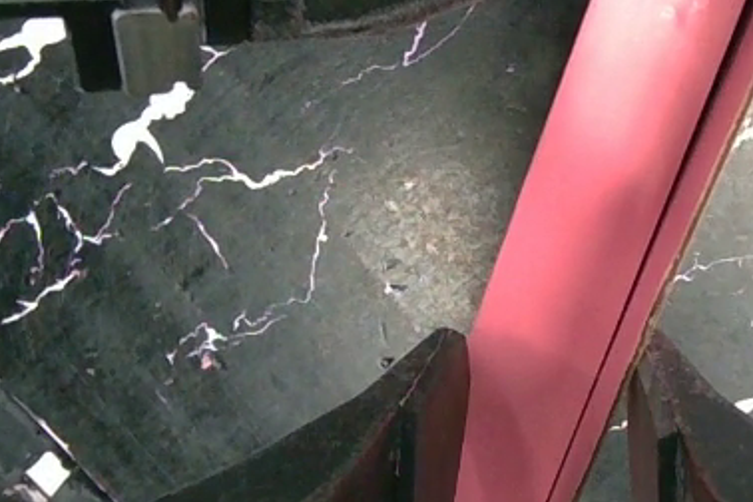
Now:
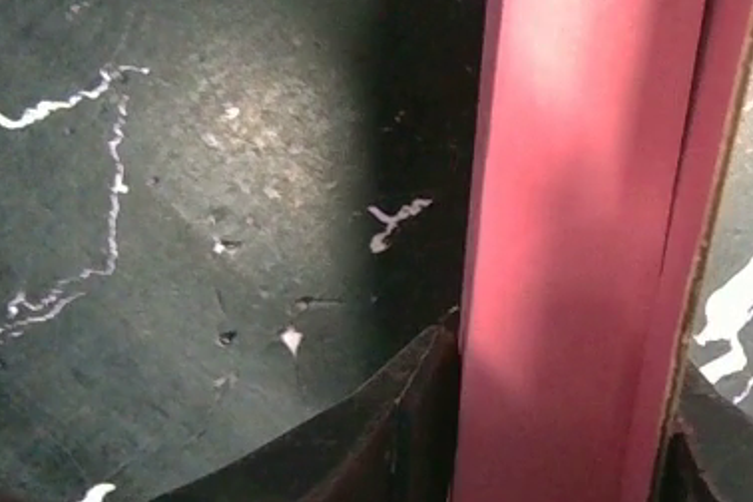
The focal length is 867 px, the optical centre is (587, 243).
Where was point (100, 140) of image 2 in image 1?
[313, 201]
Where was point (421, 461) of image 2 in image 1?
on the gripper
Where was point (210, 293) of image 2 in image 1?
[377, 324]
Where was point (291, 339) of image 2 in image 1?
hidden
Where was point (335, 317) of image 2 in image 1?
hidden
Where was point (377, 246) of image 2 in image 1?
hidden
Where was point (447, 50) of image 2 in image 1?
hidden
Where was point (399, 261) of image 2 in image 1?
hidden
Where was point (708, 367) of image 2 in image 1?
out of view
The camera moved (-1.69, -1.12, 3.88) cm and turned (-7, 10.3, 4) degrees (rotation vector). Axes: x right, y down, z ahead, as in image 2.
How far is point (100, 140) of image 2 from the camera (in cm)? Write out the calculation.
Match in image 1: (313, 201)
Lens distortion: small
Without the rotation = (313, 201) rotated by (7, -10.3, -4) degrees = (118, 113)
Disparity in y = 113 - 140 = -27 px
Pixels from centre = 113 - 243 = -130 px
Depth = (focal length * move down - pixels from centre * move ahead) / disparity = (867 * (-1.12) - (-130) * 3.88) / (-27) = (-971.04 - (-504.4)) / (-27) = -466.64 / (-27) = 17.3 cm
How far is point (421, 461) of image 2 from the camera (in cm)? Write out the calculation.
Match in image 1: it moves with the camera, so can't triangulate
Depth ~ 10.5 cm
